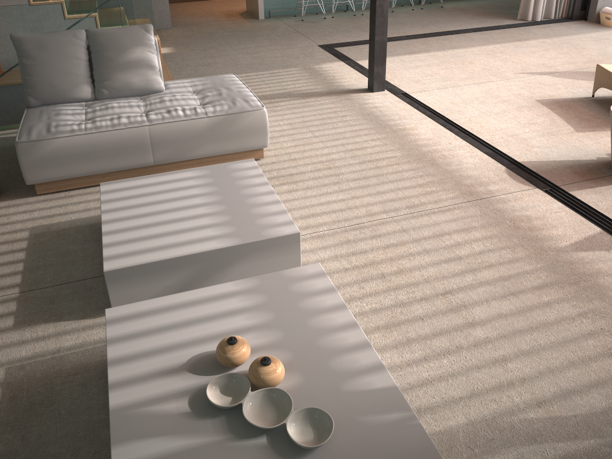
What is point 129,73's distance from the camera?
396 centimetres

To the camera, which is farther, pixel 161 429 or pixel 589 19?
pixel 589 19

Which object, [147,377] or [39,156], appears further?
[39,156]

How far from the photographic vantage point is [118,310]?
2.26 metres

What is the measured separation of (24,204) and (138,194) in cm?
96

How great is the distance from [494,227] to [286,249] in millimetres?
1222

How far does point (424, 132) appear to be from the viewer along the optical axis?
436cm

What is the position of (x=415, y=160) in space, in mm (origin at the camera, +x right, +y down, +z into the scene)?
(763, -479, 3937)

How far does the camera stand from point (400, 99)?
16.5 ft

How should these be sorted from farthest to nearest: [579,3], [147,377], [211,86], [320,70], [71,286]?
[579,3]
[320,70]
[211,86]
[71,286]
[147,377]

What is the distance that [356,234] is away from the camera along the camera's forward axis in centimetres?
315

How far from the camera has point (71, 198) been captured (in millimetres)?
3574

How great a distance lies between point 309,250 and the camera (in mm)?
3025

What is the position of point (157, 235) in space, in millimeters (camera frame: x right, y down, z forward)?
(-708, 27, 2718)

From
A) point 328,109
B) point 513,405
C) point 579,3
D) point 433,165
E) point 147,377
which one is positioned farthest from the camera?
point 579,3

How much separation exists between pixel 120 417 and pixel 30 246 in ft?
5.47

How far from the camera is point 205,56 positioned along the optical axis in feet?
21.2

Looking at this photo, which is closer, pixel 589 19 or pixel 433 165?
pixel 433 165

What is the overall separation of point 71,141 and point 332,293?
209cm

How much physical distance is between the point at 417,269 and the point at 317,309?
81 centimetres

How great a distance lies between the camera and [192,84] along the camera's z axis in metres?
4.29

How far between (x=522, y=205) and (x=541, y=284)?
2.52ft

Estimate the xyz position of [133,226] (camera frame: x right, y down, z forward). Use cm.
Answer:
(-84, -1, 279)
